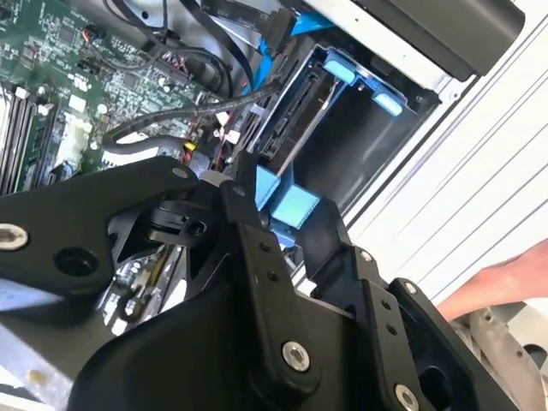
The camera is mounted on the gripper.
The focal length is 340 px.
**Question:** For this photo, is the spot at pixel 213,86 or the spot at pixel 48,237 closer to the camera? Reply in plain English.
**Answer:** Comparing the spot at pixel 213,86 with the spot at pixel 48,237, the nearer to the camera is the spot at pixel 48,237.

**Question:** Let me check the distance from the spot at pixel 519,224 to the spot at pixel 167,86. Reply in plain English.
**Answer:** The straight-line distance between the spot at pixel 519,224 and the spot at pixel 167,86 is 422 mm.

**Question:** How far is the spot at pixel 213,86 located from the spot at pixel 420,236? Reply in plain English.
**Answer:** From the spot at pixel 213,86 to the spot at pixel 420,236 it is 291 mm.

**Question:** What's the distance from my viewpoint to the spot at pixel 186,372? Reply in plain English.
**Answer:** The picture puts the spot at pixel 186,372 at a depth of 61 mm.

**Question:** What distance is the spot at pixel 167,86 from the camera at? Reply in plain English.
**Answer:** The range from the camera to the spot at pixel 167,86 is 308 mm.

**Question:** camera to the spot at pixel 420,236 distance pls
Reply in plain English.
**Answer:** The z-distance from the camera to the spot at pixel 420,236 is 407 mm.

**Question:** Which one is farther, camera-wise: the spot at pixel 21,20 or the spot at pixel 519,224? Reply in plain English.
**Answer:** Between the spot at pixel 21,20 and the spot at pixel 519,224, the one lying at greater depth is the spot at pixel 519,224.

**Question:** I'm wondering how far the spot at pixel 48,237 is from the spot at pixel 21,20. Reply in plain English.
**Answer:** In the real scene, the spot at pixel 21,20 and the spot at pixel 48,237 are separated by 319 mm, point to point.

